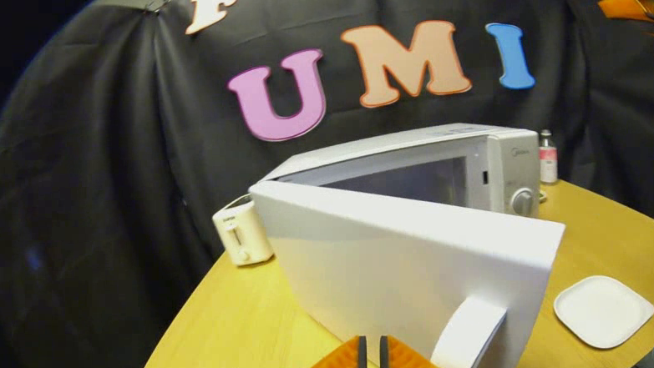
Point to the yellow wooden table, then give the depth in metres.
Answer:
(222, 337), 0.339 metres

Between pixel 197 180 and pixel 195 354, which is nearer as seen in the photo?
pixel 195 354

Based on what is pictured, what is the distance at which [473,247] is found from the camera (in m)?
0.098

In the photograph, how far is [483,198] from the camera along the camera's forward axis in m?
0.319

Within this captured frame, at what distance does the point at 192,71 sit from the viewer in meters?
0.757

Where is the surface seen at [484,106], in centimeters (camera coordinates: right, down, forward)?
(45.4, -28.9, 67.9)

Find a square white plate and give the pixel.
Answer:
(604, 310)

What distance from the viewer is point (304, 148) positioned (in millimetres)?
777

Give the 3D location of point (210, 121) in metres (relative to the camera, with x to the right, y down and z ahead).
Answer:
(-0.381, -0.240, 0.791)

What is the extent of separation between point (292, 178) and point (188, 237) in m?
0.700

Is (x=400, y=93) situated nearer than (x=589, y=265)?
No

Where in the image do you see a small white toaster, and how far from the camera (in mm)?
(243, 233), 569 mm

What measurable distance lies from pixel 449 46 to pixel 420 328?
829 mm

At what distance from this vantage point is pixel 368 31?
0.662m

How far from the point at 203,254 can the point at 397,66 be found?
3.032 ft

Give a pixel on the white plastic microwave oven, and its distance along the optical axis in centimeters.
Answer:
(489, 170), 30.0 centimeters

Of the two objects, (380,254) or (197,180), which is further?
(197,180)

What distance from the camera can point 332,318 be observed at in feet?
0.842

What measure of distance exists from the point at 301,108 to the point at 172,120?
0.452 meters

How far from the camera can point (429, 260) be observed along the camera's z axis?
119 mm

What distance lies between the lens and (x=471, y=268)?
10.0cm
